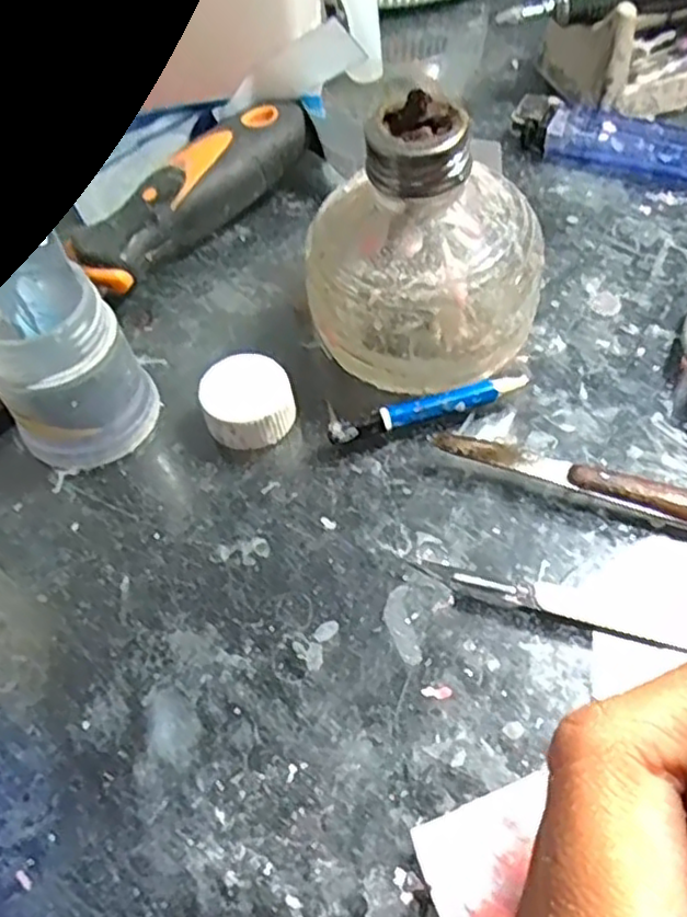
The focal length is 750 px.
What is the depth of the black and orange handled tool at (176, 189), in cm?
29.1
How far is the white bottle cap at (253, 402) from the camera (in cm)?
24.1
